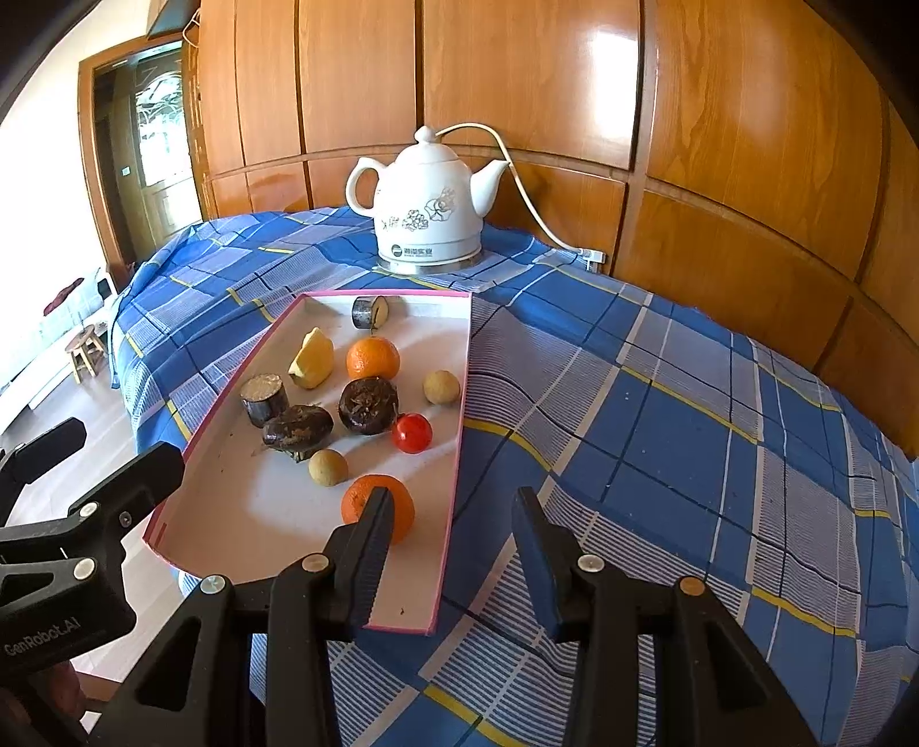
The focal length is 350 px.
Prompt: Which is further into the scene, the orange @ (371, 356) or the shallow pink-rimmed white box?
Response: The orange.

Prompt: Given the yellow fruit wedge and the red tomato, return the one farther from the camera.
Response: The yellow fruit wedge.

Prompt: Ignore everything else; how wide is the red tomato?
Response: 26 millimetres.

